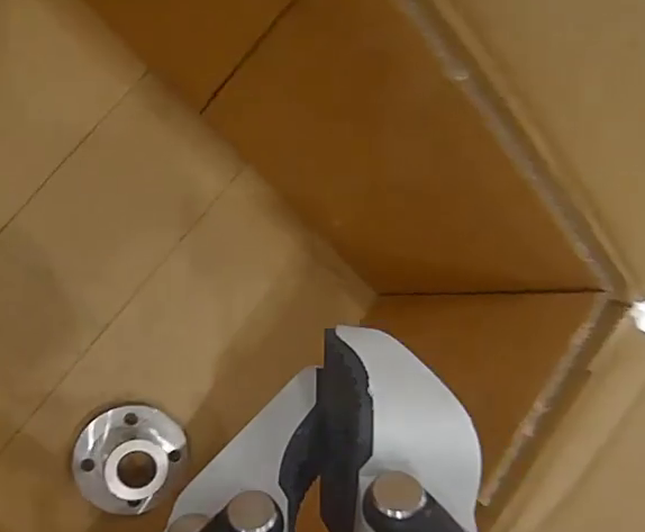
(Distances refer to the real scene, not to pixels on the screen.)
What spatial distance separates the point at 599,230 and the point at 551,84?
0.176ft

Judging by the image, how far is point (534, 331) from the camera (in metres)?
0.205

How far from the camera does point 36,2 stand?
0.886 feet

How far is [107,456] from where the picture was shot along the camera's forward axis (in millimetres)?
255

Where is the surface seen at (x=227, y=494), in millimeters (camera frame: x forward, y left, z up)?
(90, 18, -40)

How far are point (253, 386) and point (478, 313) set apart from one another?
0.133 m

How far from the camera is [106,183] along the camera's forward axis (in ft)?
0.908

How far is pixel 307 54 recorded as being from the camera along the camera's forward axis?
20.0 centimetres

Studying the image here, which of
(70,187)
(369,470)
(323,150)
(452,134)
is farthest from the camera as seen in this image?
(70,187)

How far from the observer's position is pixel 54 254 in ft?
0.863

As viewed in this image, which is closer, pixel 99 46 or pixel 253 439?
pixel 253 439

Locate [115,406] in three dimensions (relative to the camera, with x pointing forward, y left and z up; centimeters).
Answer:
(26.6, 10.9, -7.2)

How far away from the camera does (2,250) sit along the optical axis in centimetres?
25.4

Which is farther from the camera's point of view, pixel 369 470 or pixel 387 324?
pixel 387 324

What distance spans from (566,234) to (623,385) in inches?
2.29

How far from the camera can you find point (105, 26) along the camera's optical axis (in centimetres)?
27.5

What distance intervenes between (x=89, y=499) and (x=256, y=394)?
10.2 centimetres
